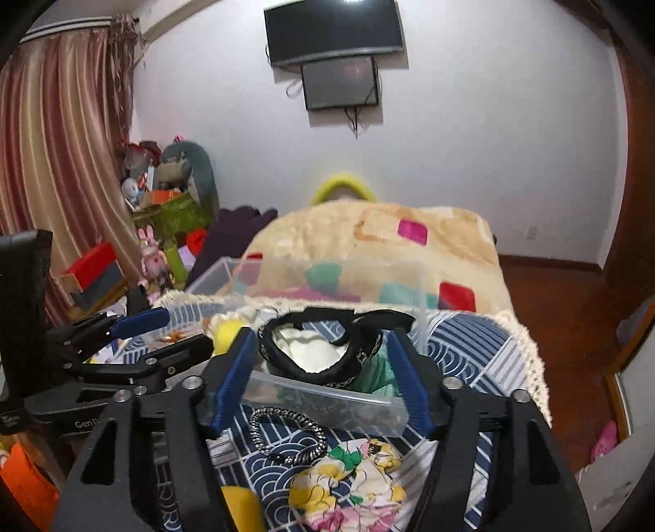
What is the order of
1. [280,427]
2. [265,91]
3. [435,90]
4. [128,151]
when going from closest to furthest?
[280,427] < [435,90] < [265,91] < [128,151]

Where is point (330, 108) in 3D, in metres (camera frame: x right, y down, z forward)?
(0.057, -0.871, 1.148)

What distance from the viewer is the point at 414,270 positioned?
0.832 feet

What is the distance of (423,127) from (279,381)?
4.645 feet

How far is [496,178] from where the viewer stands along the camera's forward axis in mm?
1140

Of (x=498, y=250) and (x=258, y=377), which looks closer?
(x=258, y=377)

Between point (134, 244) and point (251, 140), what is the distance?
1079 millimetres

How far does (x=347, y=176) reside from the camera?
54.91 inches

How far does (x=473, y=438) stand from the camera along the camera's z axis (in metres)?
0.049

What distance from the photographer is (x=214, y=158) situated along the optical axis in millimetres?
1526

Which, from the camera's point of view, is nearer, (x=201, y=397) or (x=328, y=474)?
(x=201, y=397)

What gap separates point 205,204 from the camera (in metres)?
1.593

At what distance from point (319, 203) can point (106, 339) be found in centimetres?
146.6

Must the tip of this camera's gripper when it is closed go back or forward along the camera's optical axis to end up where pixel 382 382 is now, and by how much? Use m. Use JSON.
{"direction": "forward", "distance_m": 0.040}

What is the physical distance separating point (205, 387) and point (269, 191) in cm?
163.8

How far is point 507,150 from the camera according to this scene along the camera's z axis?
3.355 feet

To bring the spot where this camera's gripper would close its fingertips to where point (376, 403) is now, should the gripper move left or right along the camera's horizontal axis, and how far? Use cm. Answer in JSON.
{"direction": "right", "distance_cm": 3.2}

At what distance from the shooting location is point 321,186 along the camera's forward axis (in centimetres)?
148.5

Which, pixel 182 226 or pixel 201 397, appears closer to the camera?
pixel 201 397

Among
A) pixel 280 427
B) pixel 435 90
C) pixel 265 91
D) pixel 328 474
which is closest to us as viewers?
pixel 328 474

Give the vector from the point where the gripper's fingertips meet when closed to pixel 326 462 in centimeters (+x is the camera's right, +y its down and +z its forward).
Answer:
(0.3, 10.4, 2.0)

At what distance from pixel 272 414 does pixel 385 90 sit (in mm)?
1446

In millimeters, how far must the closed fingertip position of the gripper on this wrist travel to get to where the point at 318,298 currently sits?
176

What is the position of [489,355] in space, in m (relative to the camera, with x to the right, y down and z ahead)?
(0.161, 0.080, 0.193)

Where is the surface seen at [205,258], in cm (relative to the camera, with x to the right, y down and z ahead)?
(-36.3, -4.2, 74.4)

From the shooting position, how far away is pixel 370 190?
1422mm

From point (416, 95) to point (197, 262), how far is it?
131.0 centimetres
